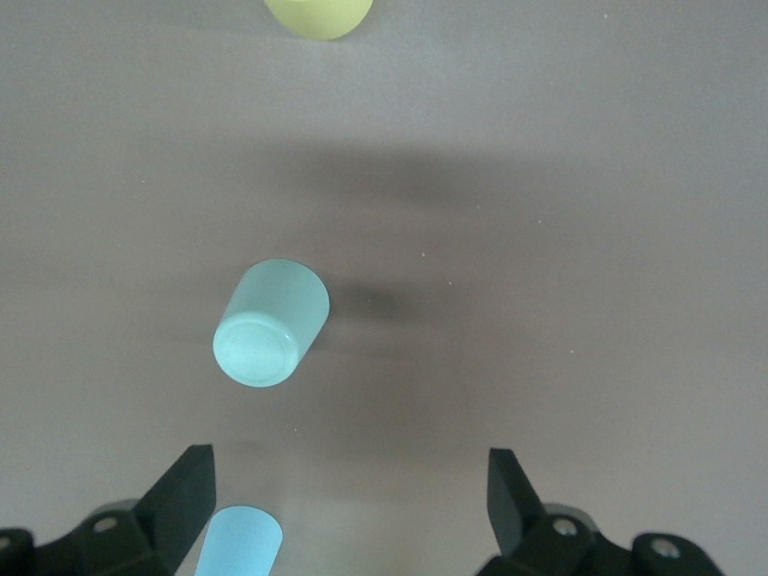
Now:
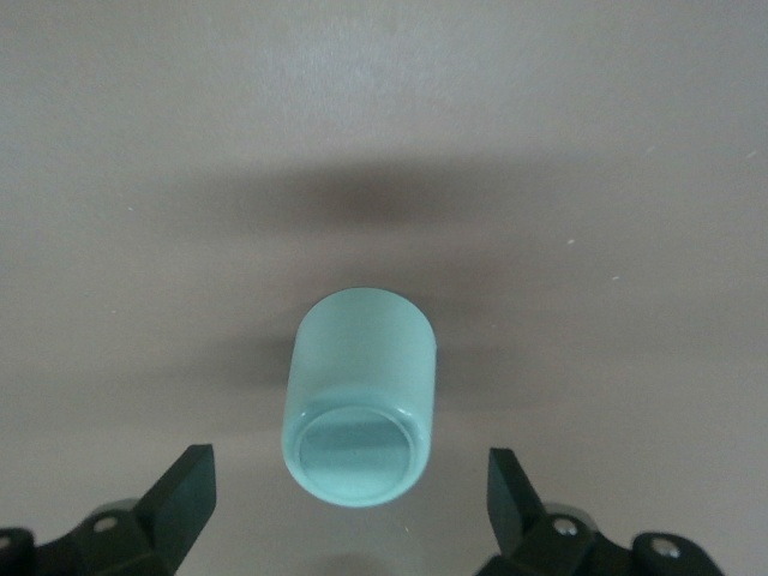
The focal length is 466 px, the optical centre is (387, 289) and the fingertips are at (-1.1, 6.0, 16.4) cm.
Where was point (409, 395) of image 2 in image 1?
[293, 329]
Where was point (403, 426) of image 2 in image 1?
[285, 345]
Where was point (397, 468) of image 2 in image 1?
[276, 367]
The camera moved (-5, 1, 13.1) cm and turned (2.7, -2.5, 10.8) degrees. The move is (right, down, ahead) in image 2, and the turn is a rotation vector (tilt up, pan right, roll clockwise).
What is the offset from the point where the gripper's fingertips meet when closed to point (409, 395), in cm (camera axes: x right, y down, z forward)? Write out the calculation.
In image 1: (293, 329)
Lens distortion: small
Without the rotation = (293, 329) rotated by (-2.7, 2.5, -10.8) degrees = (325, 366)
Disparity in x = 325 - 409 = -84 px
Pixels from centre = 325 - 387 = -62 px
Depth = (focal length × move right - pixels from centre × move ahead) / disparity = (466 × (-5) - (-62) × 13.1) / (-84) = (-2330 - (-812.2)) / (-84) = -1517.8 / (-84) = 18.1 cm
Right of the camera = (x - centre x) × depth / focal length = (409 - 387) × 18.1 / 466 = 0.9 cm
Down from the camera = (y - centre y) × depth / focal length = (395 - 289) × 18.1 / 466 = 4.1 cm
From the fingertips = (right, down, depth) - fingertips = (0.9, 4.1, 18.1) - (-1.1, 6.0, 16.4) = (2.0, -1.9, 1.7) cm
Between the fingers? no
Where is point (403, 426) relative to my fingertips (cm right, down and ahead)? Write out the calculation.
In image 1: (285, 345)
Lens distortion: small
Without the rotation = (285, 345) rotated by (-2.7, 2.5, -10.8) degrees = (320, 383)
Disparity in x = 320 - 403 = -83 px
Pixels from centre = 320 - 387 = -67 px
Depth = (focal length × move right - pixels from centre × move ahead) / disparity = (466 × (-5) - (-67) × 13.1) / (-83) = (-2330 - (-877.7)) / (-83) = -1452.3 / (-83) = 17.5 cm
Right of the camera = (x - centre x) × depth / focal length = (403 - 387) × 17.5 / 466 = 0.6 cm
Down from the camera = (y - centre y) × depth / focal length = (426 - 289) × 17.5 / 466 = 5.1 cm
From the fingertips = (right, down, depth) - fingertips = (0.6, 5.1, 17.5) - (-1.1, 6.0, 16.4) = (1.7, -0.9, 1.1) cm
Between the fingers? maybe
